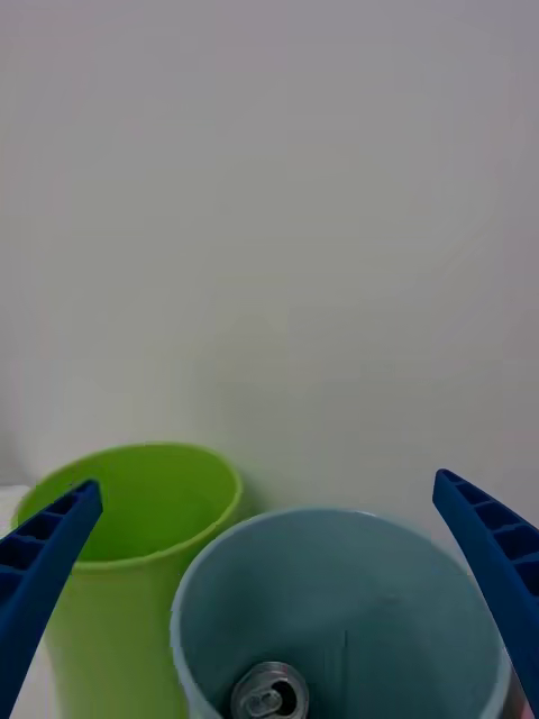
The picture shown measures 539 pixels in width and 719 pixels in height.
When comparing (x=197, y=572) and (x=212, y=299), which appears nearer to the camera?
(x=197, y=572)

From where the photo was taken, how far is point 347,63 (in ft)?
0.82

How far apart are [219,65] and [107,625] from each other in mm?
383

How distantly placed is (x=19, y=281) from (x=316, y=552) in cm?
53.3

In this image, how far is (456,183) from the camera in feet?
0.75

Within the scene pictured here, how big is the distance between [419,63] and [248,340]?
0.21m

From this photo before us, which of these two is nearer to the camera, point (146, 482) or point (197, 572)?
point (197, 572)

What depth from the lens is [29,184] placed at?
1.704ft

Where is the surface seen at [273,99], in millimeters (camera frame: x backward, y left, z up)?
(-288, -6, 173)

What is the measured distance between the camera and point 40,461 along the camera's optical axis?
0.71m

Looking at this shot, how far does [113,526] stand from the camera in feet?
1.33

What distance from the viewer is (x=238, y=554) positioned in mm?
287

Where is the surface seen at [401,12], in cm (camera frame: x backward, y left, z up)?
(-22.7, -7.1, 18.3)

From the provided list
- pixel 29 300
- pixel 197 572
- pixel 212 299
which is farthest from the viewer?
pixel 29 300

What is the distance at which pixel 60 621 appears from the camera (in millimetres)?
286

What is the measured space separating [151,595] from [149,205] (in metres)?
0.31

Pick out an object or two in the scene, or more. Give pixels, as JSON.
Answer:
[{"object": "aluminum can", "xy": [271, 693]}]

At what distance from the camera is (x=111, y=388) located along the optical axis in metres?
0.51
